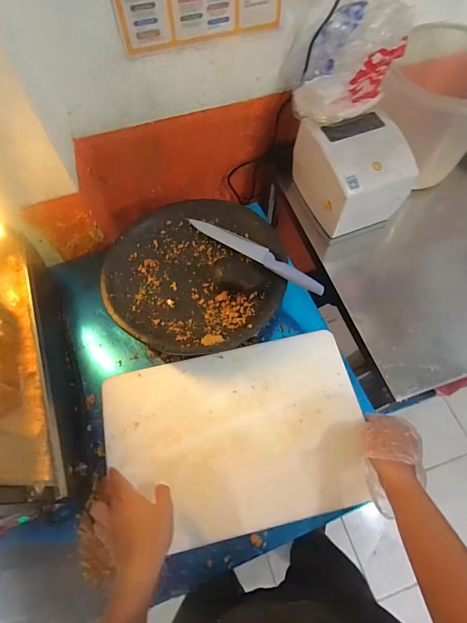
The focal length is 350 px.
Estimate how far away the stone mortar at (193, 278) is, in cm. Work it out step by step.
Opposite edges: (99, 282), (286, 282)
Actual size: about 37.7 cm
Size in pixels = 286 - 99 = 187 px
Depth = focal length * actual size / size in pixels = 350 * 37.7 / 187 = 70.6 cm
